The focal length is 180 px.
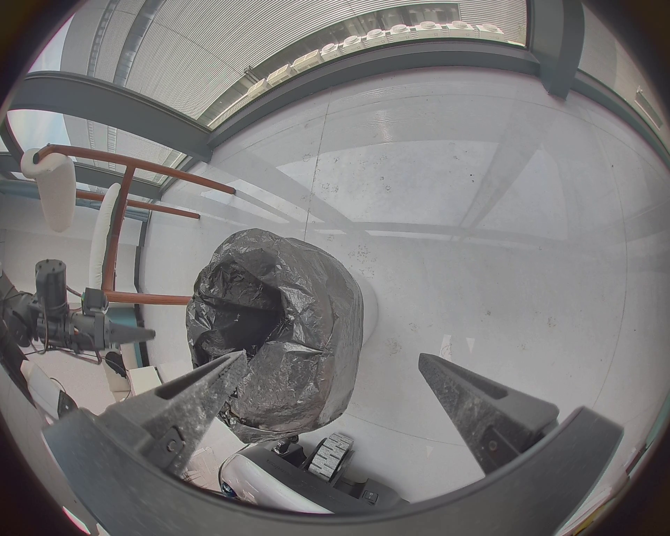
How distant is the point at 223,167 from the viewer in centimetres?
69.9

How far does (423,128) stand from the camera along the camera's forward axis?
1.034ft

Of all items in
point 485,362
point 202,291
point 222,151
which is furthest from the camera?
point 222,151

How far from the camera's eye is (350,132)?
40.2 centimetres

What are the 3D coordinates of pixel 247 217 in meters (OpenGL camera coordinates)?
(-0.295, 0.176, -0.568)

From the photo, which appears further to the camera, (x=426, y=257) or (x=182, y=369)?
(x=182, y=369)

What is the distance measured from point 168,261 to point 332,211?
53.45 inches

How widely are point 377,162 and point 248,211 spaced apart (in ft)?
1.446

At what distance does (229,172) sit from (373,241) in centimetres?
71.1

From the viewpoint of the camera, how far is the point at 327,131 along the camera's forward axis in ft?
1.432

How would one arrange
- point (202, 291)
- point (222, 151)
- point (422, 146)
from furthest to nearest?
point (222, 151)
point (422, 146)
point (202, 291)

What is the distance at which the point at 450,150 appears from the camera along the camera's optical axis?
0.950ft

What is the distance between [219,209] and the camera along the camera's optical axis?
676mm

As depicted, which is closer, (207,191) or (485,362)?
(485,362)

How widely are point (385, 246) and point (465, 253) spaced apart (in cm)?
15.3

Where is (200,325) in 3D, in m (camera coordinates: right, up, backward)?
(-0.160, -0.067, -0.181)

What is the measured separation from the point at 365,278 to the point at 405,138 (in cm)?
32.8

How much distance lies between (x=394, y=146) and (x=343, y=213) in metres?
0.194

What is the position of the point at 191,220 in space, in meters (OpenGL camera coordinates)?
(-0.797, 0.271, -0.834)

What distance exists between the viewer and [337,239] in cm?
40.2

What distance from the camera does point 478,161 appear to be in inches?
10.38

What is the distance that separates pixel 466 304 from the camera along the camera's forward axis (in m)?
0.273
